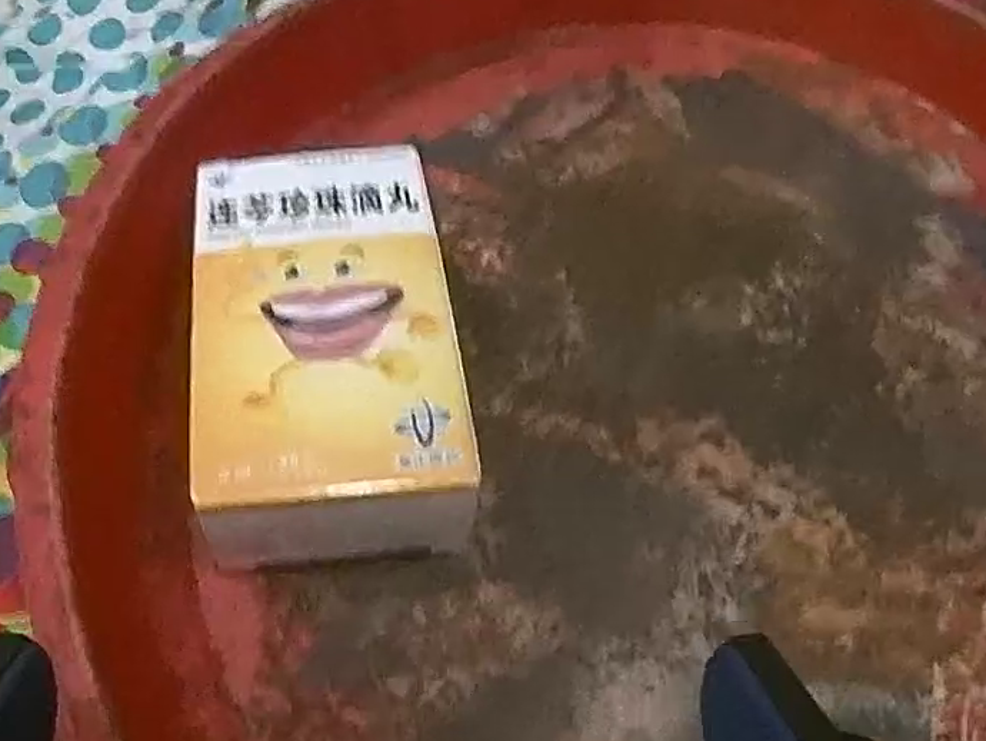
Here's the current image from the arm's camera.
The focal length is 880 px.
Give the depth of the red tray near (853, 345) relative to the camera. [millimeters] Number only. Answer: 197
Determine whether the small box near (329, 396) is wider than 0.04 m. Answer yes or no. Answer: yes
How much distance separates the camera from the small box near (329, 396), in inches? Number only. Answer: 6.3
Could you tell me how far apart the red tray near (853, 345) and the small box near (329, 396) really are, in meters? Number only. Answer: 0.134
